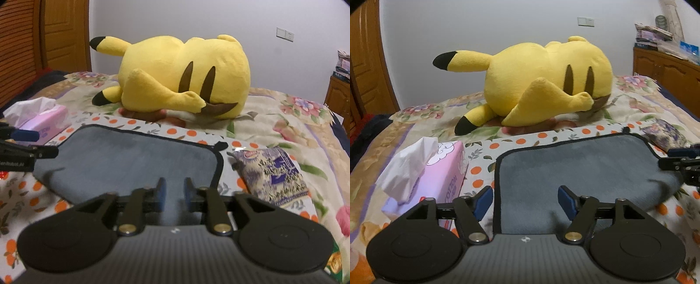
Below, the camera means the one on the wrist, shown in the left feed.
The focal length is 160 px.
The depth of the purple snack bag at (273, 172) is 0.208 m.
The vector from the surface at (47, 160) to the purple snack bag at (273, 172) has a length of 0.367 m.
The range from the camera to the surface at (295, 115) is 0.508 m.
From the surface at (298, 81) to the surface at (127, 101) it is 1.520 m.
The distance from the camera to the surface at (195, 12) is 1.057 m.
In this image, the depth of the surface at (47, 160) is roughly 0.212 m.
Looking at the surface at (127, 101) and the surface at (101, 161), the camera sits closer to the surface at (101, 161).
